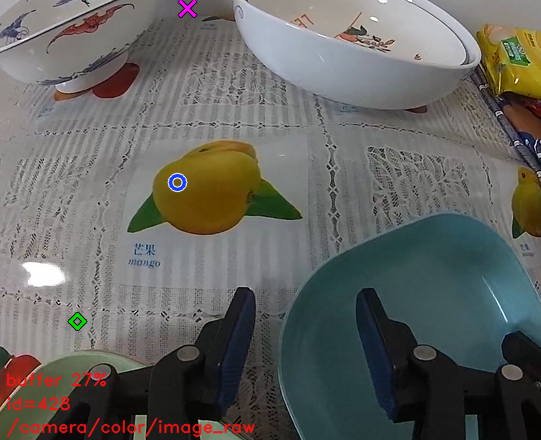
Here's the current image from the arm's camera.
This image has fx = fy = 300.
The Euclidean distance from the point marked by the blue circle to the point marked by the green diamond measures 9 cm.
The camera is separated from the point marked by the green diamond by 12 cm.
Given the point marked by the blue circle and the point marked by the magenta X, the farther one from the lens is the point marked by the magenta X.
